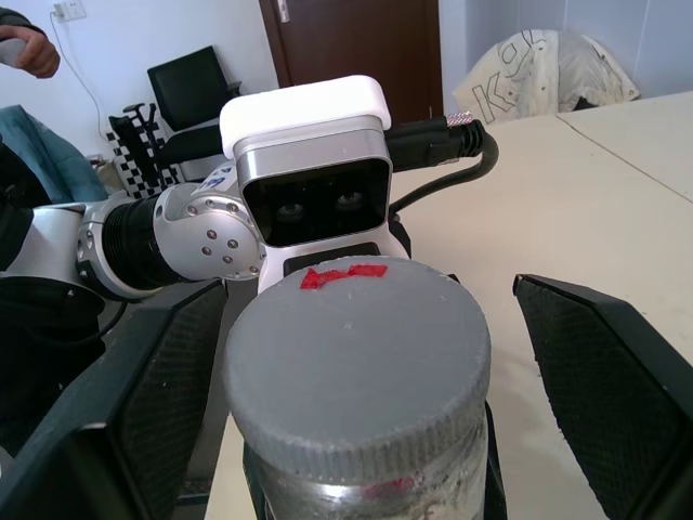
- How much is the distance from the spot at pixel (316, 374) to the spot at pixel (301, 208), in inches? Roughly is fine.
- Approximately 3 inches
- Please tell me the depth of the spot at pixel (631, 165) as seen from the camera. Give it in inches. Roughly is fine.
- Approximately 18 inches
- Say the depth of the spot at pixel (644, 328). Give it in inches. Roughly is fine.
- Approximately 3 inches
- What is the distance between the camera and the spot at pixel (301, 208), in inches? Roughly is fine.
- Approximately 5 inches
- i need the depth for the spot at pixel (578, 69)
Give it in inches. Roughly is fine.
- Approximately 41 inches
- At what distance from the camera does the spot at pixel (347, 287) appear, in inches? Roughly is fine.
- Approximately 3 inches
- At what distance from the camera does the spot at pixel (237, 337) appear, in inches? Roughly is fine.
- Approximately 3 inches
